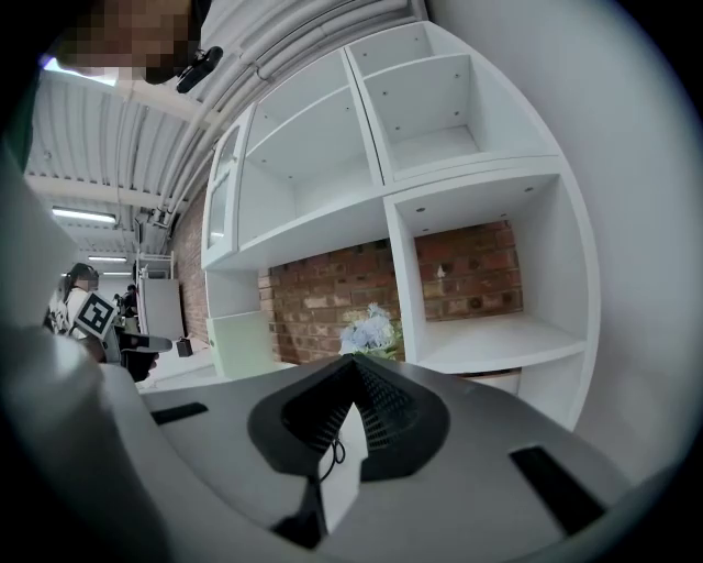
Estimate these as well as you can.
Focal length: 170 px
[INFO] the spot at pixel (385, 395) depth value (cm): 7.2
[INFO] the spot at pixel (321, 258) or the spot at pixel (253, 222) in front: spot at pixel (253, 222)
[INFO] the spot at pixel (445, 167) vs the spot at pixel (430, 251) closest: spot at pixel (445, 167)
[INFO] the spot at pixel (437, 282) depth value (cm): 47.9
[INFO] the spot at pixel (321, 258) to the spot at pixel (430, 251) dist (cm): 41.0
[INFO] depth of the spot at pixel (479, 377) (cm): 35.8
